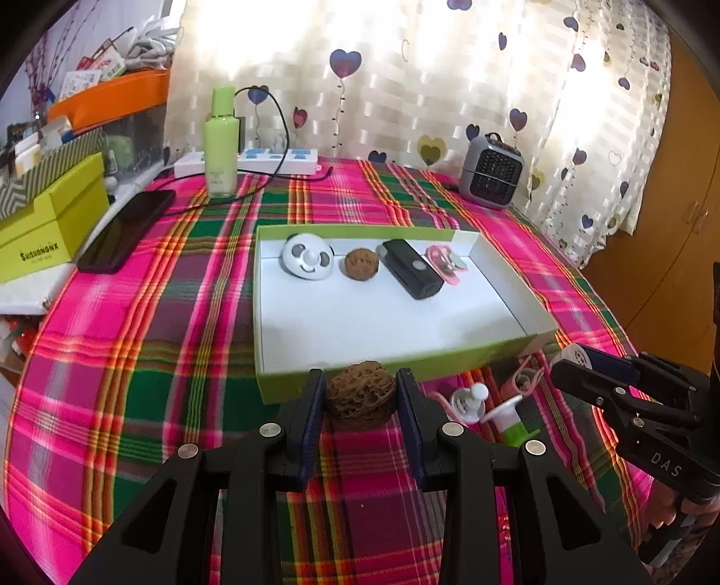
Checking the white panda gadget at (x=308, y=258) against the white-and-green suction knob at (x=509, y=422), the farther from the camera turns out to be the white panda gadget.
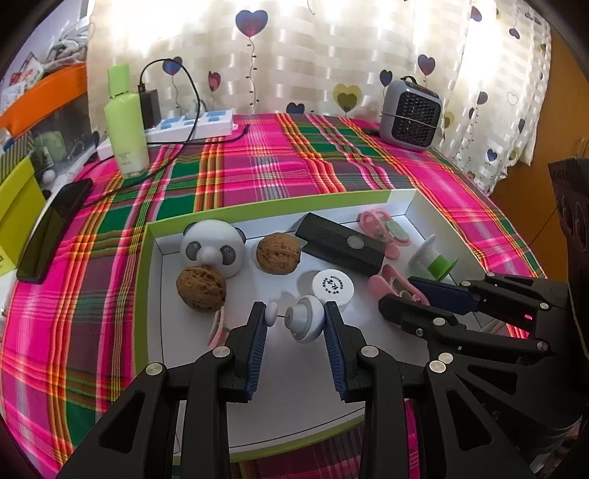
Checking the pink clip at (x=387, y=282) against the green bottle at (x=125, y=122), the farther from the camera turns out to be the green bottle.
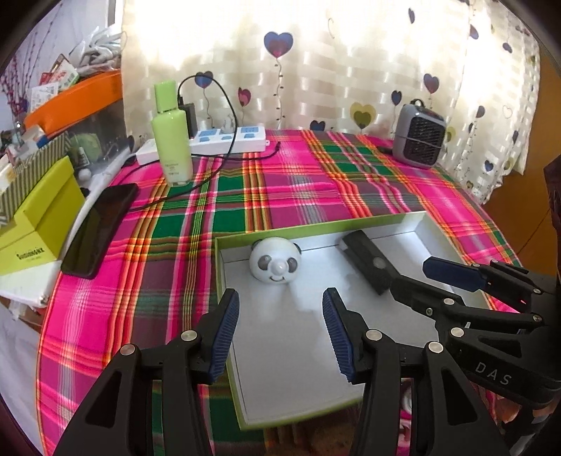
Checking the heart-patterned curtain at (x=316, y=70) against the plaid tabletop at (x=298, y=182), the farther from the camera turns out to be the heart-patterned curtain.
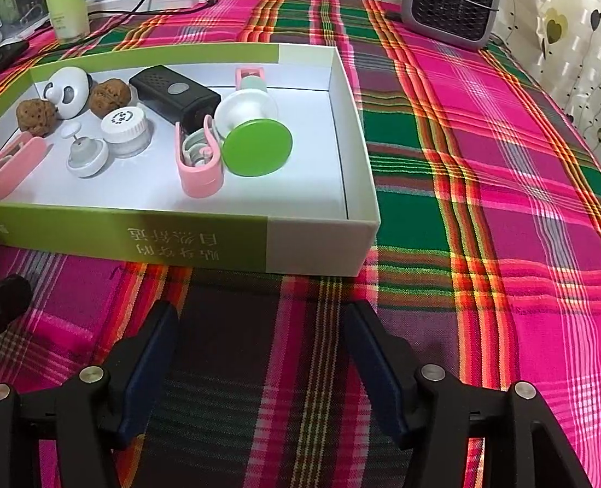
Checking the green-capped spool at (x=251, y=136) against the surface at (x=391, y=359), the farther from the camera turns out to be the green-capped spool at (x=251, y=136).
